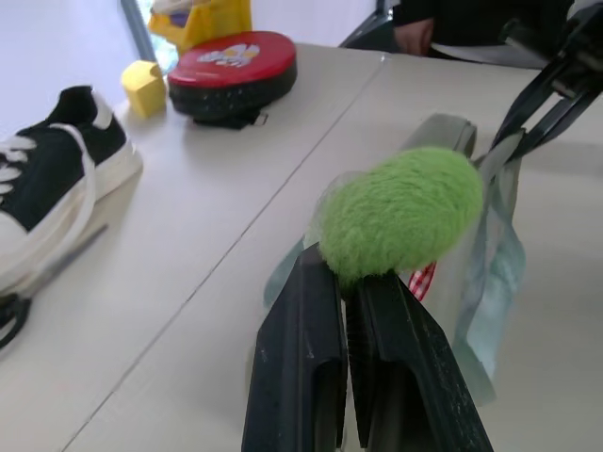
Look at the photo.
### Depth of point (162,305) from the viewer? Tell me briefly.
Looks like 34.3 cm.

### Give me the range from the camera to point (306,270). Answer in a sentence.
That's 7.4 cm.

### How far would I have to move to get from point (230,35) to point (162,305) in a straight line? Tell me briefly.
Roughly 51.6 cm.

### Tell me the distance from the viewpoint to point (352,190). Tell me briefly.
Roughly 7.6 cm from the viewpoint.

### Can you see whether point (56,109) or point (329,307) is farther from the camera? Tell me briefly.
Looks like point (56,109).

